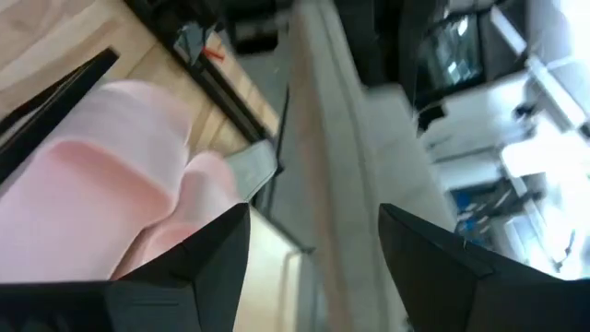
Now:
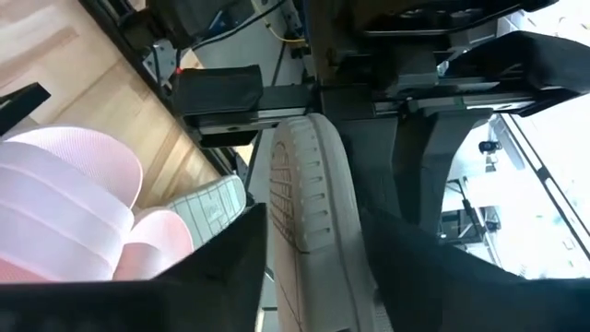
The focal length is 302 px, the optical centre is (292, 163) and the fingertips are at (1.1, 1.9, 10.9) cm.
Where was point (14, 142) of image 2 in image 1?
[100, 89]
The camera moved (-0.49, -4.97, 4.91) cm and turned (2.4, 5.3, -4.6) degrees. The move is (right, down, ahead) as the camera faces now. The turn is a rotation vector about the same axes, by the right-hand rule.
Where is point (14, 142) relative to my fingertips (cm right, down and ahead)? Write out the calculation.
Same point in image 1: (100, 89)
Lens distortion: small
Without the rotation = (100, 89) rotated by (-2.4, -5.3, 4.6) degrees = (67, 81)
Shift in y = 81 − 142 = -61 px
Pixels from centre = 81 − 163 = -82 px
Depth = (focal length × move down − pixels from centre × move ahead) ÷ shift = (302 × (-4.97) − (-82) × 4.91) ÷ (-61) = (-1500.94 − (-402.62)) ÷ (-61) = -1098.32 ÷ (-61) = 18.0 cm
Right of the camera ≈ -16.8 cm
Down from the camera ≈ -1.3 cm
Offset = (right, down, depth) − fingertips = (-16.8, -1.3, 18.0) − (1.1, 1.9, 10.9) = (-17.9, -3.2, 7.1) cm
Would the fingertips close on that exact spot? no
